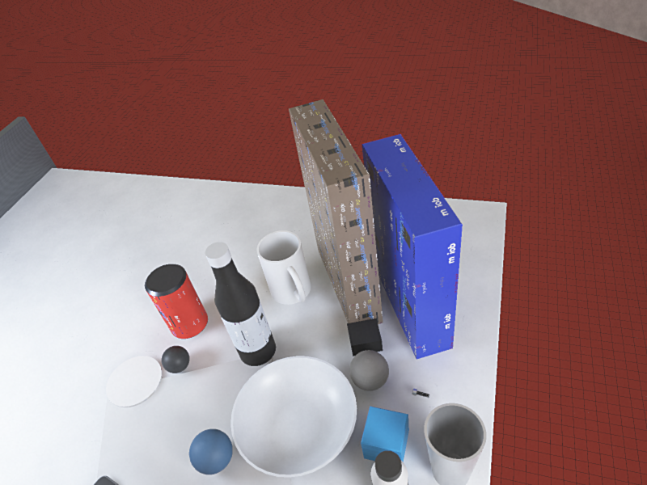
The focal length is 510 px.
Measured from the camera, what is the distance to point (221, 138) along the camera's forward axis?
2.481 m

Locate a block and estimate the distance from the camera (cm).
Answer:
(365, 336), 76.6 cm

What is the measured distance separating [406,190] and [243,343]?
1.074 ft

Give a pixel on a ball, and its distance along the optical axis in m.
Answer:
[210, 451], 0.645 m

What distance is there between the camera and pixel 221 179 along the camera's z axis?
7.359ft

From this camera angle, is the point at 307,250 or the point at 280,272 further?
the point at 307,250

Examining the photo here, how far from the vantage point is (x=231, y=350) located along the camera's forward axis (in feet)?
2.680

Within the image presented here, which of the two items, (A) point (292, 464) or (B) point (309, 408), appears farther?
(B) point (309, 408)

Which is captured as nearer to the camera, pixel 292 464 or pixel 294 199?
pixel 292 464

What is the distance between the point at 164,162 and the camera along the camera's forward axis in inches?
94.41

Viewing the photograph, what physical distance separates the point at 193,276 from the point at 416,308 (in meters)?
0.459

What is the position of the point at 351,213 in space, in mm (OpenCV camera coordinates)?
(35, -36, 636)

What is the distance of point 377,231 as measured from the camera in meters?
0.785

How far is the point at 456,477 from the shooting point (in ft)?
1.911

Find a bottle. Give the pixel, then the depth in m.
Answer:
[389, 470], 0.558 m

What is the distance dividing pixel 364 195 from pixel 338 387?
0.927ft

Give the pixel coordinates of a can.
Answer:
(176, 301)

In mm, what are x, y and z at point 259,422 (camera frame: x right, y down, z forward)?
(-91, 254, 712)

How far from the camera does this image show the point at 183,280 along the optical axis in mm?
776

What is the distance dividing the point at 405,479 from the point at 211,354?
1.237 ft

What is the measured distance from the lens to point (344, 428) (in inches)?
26.65
